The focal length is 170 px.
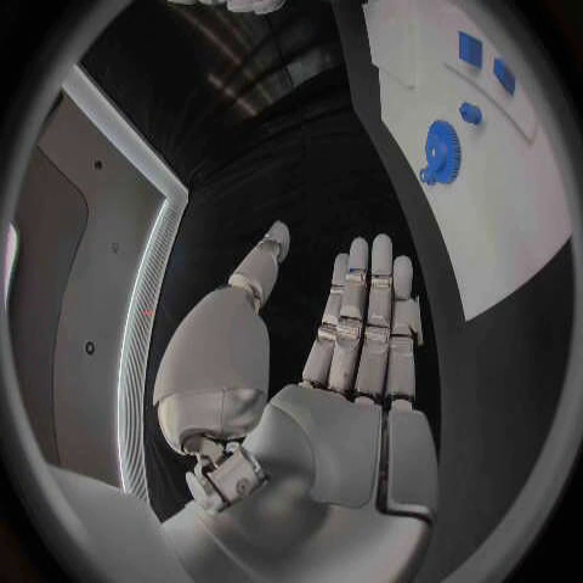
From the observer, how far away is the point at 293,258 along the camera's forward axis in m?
0.71

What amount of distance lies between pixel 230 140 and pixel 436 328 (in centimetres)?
173.7

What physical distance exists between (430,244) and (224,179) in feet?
4.90

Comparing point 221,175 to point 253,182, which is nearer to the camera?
point 253,182

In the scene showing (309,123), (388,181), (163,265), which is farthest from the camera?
(163,265)

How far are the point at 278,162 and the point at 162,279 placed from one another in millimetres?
1289

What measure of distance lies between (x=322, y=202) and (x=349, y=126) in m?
0.56

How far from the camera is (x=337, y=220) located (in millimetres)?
674

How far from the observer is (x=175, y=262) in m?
1.21

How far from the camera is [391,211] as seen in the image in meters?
0.58

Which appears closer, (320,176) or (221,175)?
(320,176)

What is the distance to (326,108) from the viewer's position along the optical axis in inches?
36.22

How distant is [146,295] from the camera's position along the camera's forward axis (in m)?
1.09

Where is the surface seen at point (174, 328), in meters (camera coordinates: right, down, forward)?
(-0.820, 0.206, 0.953)

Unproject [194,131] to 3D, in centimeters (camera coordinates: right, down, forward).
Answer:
(-86.5, -111.7, 103.9)

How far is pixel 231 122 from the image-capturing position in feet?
3.47

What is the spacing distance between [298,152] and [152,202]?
4.677ft

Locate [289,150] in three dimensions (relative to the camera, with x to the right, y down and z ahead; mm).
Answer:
(-28, -762, 965)

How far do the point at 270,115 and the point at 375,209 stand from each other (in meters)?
1.13

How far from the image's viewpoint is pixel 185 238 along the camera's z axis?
1241 mm

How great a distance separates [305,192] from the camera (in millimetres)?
793

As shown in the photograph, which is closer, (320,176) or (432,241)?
(432,241)

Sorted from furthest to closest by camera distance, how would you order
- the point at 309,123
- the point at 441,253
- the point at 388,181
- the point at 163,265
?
the point at 163,265 > the point at 309,123 > the point at 388,181 > the point at 441,253
